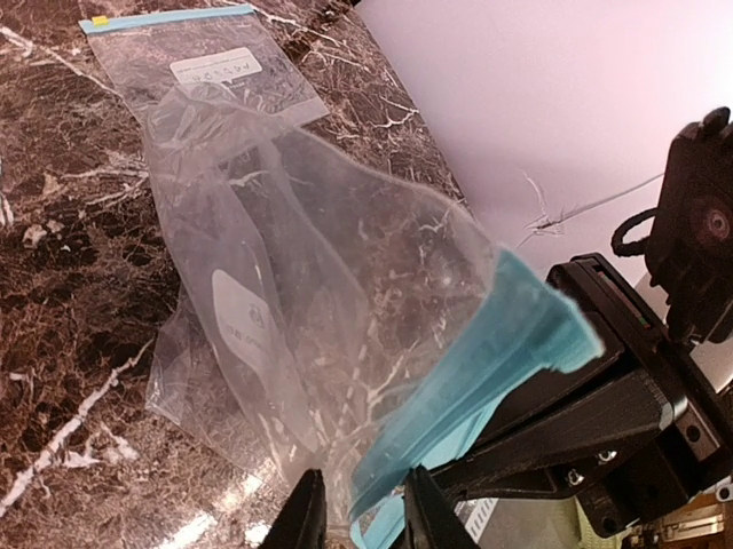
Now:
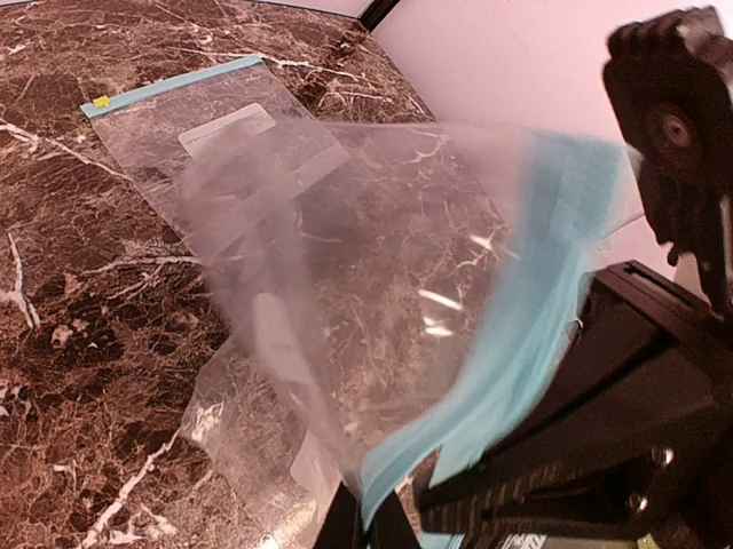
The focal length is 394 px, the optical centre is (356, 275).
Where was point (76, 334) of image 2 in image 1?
[49, 235]
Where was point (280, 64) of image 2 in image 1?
[269, 18]
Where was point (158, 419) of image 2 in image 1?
[126, 331]
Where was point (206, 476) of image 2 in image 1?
[172, 397]
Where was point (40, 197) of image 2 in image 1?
[29, 99]
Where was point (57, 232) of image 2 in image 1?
[42, 134]
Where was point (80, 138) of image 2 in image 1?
[75, 51]
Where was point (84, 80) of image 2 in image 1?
[83, 0]
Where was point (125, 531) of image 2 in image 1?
[82, 452]
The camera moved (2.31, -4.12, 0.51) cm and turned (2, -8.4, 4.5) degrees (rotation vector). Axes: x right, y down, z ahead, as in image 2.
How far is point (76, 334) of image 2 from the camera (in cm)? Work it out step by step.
Same point in image 1: (49, 235)
Lens distortion: too large to triangulate
Estimated depth ≈ 20.4 cm
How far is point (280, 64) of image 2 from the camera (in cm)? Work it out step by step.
Same point in image 1: (269, 18)
Lens distortion: too large to triangulate
Estimated depth ≈ 43.7 cm
